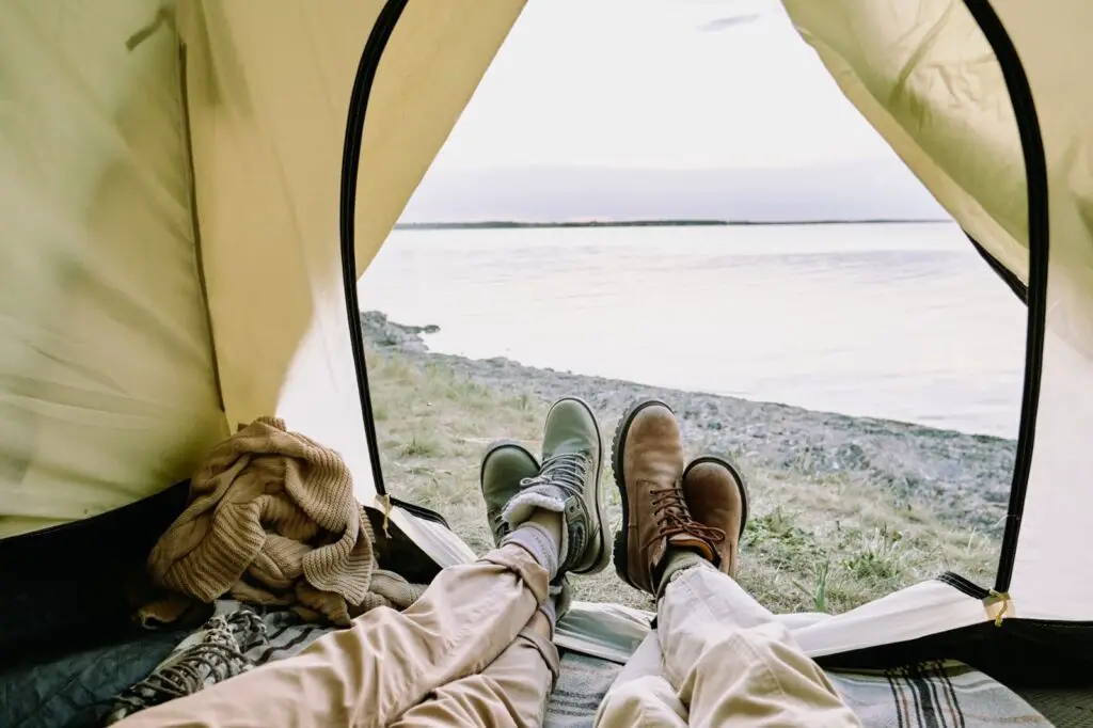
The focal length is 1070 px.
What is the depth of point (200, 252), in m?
1.328
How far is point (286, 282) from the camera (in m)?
1.353
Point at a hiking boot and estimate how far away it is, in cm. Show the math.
Position in the image: (652, 496)
Edge pixels: (646, 400), (654, 592)
Apparent size = √((654 − 646)² + (592 − 400)²) = 192 px
Physical size ≈ 26.0 cm
Depth = focal length × physical size ÷ apparent size = 1070 × 26.0 ÷ 192 = 144.9 cm
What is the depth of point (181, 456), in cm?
132.3
